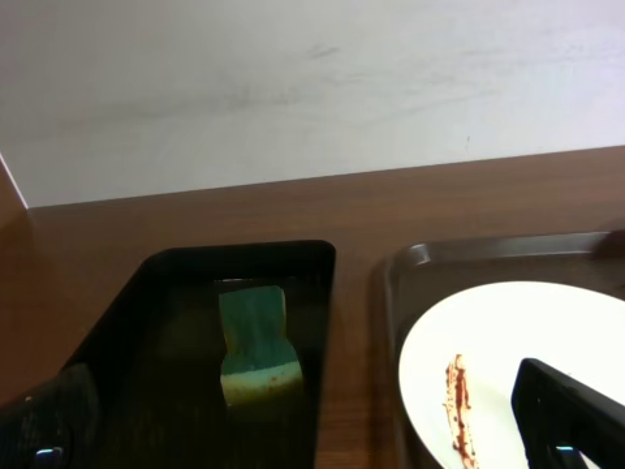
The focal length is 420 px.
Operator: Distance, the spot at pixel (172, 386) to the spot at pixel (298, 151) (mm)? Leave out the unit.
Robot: 398
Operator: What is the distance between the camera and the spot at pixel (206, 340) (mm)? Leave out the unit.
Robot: 354
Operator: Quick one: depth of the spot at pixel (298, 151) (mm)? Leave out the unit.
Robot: 625
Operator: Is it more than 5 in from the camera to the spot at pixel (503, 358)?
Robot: yes
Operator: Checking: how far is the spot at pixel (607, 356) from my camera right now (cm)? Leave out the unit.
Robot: 28.5
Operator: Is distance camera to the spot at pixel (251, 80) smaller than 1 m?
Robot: yes
